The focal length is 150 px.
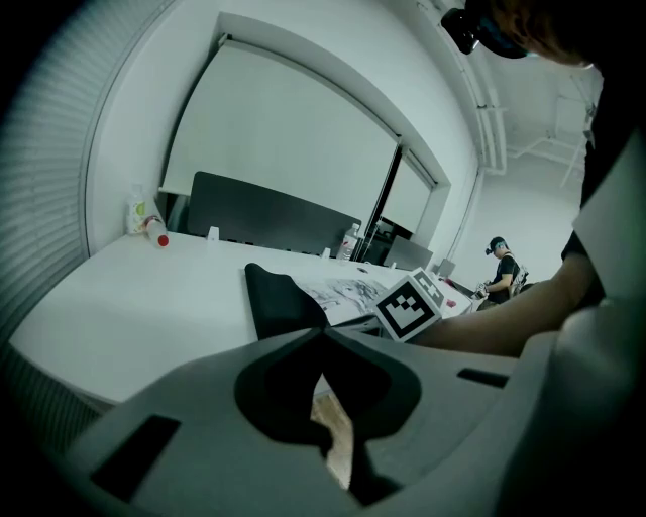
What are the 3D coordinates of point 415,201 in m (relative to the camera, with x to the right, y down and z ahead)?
(0.973, -0.570, 1.412)

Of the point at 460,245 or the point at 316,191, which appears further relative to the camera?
the point at 460,245

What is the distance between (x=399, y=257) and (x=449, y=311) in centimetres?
55.6

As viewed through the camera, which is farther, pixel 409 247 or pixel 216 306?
pixel 409 247

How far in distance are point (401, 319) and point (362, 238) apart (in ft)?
3.391

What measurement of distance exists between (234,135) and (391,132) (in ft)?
3.344

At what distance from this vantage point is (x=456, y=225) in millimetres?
1874

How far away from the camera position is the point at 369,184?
977mm

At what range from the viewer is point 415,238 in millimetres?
1624

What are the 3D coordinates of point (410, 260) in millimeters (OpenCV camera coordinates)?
(776, 38, 1243)

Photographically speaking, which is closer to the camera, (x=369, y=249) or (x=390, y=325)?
(x=390, y=325)

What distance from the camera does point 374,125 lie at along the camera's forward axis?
801 mm

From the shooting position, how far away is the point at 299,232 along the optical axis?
689 millimetres

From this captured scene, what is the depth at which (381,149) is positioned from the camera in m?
0.901

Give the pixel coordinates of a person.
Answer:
[502,270]

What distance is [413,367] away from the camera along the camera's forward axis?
0.171 ft

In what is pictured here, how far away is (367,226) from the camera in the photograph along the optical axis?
44.62 inches

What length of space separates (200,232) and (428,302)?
2.309ft
